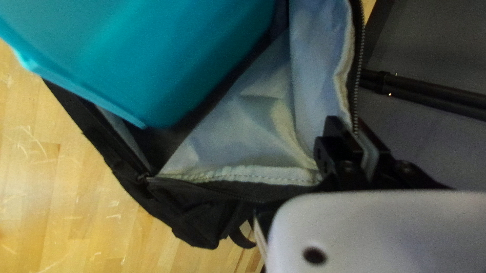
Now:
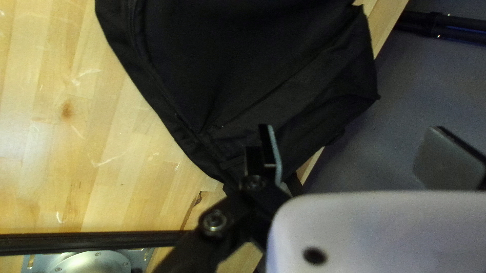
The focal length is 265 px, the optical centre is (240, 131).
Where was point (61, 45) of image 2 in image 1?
out of view
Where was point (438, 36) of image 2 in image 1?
[389, 94]
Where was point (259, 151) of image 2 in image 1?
on the gripper
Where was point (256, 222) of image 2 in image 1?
on the gripper
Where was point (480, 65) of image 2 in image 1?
[429, 126]
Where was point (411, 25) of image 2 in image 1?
[366, 81]
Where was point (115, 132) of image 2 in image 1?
[50, 242]
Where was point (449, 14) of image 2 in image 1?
[396, 74]
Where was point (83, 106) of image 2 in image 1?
[12, 227]
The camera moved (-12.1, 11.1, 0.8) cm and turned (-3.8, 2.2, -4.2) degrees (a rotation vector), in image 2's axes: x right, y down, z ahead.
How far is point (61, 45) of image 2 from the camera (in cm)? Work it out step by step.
Same point in image 1: out of view, so can't triangulate
Depth by eye: about 29.5 cm
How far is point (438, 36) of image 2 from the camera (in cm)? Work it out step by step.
Same point in image 1: (389, 94)
Lens distortion: small
Without the rotation = (389, 94) rotated by (3.8, -2.2, 4.2) degrees = (380, 87)
Parallax in x = 380 - 438 = -58 px
Pixels from centre = 380 - 240 = 140 px
Depth = (focal length * move right - pixels from centre * move ahead) / parallax = (265 * (-12.1) - 140 * 0.8) / (-58) = (-3206.5 - 112) / (-58) = -3318.5 / (-58) = 57.2 cm
